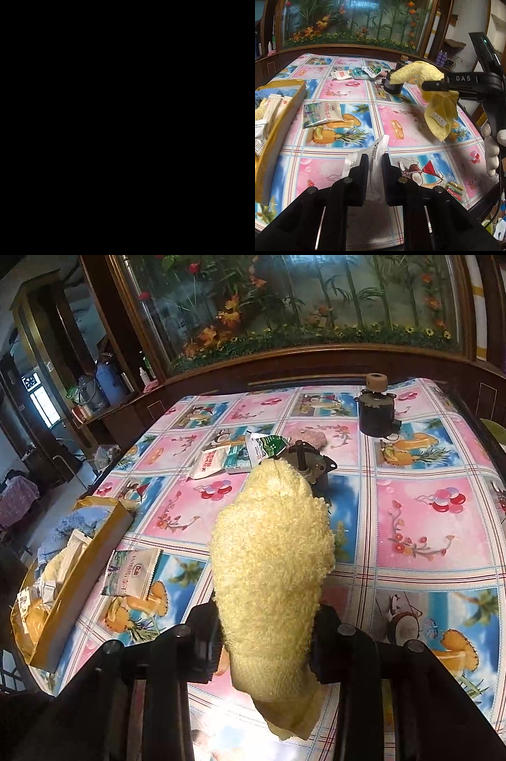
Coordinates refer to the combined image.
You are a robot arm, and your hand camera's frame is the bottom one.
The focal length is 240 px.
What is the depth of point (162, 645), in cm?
6.8
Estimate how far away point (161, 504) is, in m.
0.348
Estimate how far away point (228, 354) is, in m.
1.084
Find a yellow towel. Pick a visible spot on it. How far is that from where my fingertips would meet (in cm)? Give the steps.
Where the fingertips would meet: at (263, 589), depth: about 12.9 cm
Yellow towel: at (274, 566), depth: about 8.7 cm
Ahead = object depth - fingertip depth = 8.7 - 12.9 = -4.2 cm
Right of the fingertips: about 0.4 cm
Down from the fingertips: about -2.1 cm
Straight-line distance = sqrt(ahead^2 + right^2 + down^2) = sqrt((-4.2)^2 + 0.4^2 + (-2.1)^2) = 4.7 cm
